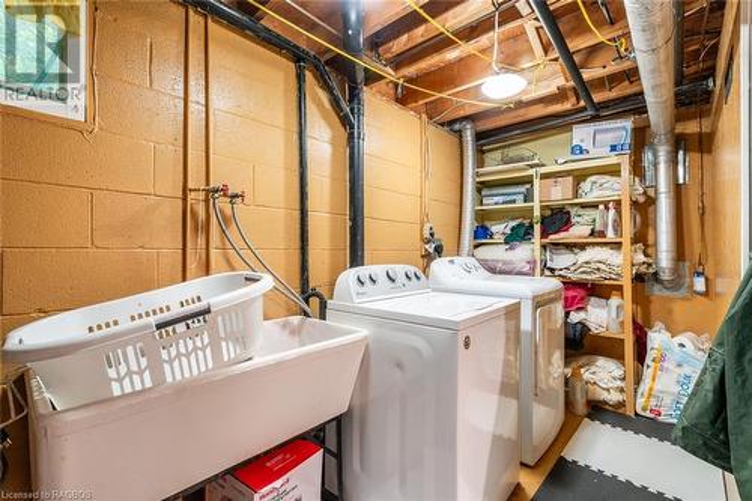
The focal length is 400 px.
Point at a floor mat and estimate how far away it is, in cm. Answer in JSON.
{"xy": [627, 464], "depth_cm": 165.5}
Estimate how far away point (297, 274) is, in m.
1.65
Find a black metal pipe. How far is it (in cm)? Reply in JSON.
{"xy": [304, 172], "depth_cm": 164.6}
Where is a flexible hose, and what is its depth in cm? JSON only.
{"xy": [250, 265], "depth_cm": 147.8}
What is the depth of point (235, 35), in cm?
145.8
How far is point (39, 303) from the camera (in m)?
1.09
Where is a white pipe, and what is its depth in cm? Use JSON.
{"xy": [468, 185], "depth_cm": 257.0}
